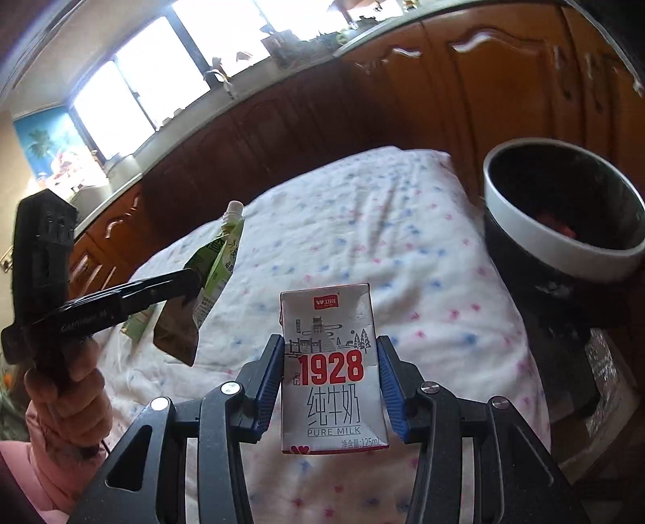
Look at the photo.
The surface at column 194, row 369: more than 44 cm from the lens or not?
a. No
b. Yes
a.
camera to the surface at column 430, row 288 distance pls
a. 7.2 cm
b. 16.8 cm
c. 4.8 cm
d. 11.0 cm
b.
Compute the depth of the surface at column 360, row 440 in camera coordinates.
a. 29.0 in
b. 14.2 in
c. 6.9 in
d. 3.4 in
d.
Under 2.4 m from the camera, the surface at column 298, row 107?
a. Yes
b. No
a.
